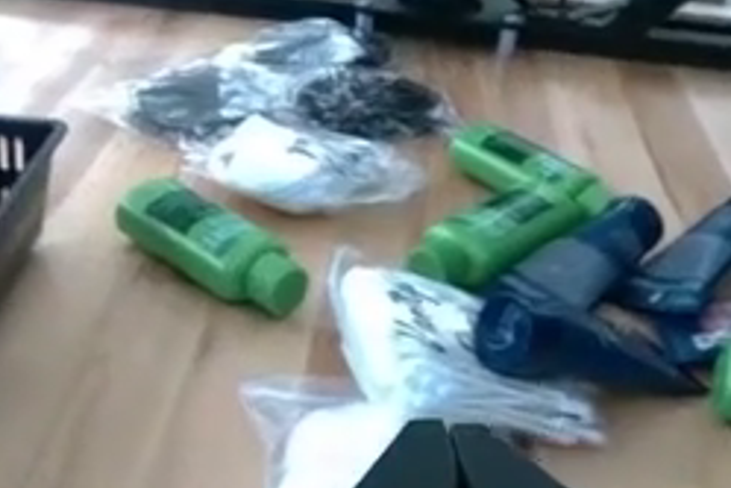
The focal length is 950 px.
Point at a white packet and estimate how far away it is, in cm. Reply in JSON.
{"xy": [306, 171], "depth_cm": 48.5}
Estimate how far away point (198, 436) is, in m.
0.346
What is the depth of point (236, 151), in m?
0.499
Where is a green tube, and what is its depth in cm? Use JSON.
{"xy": [221, 251], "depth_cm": 40.9}
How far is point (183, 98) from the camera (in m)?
0.584
